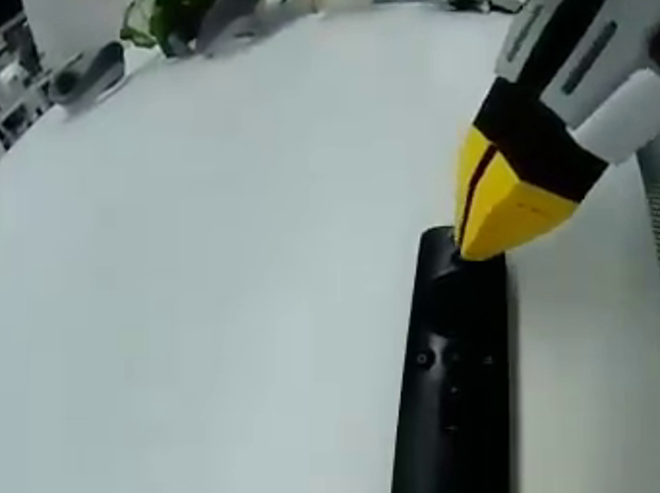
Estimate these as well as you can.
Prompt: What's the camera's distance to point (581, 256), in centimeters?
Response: Approximately 16 centimeters.

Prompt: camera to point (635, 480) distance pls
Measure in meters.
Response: Approximately 0.09 meters.

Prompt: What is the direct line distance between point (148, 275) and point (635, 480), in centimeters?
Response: Approximately 26 centimeters.

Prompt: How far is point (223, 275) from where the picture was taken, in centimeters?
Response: Approximately 21 centimeters.

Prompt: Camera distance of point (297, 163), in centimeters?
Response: Approximately 26 centimeters.

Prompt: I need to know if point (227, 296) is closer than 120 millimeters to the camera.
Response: No.

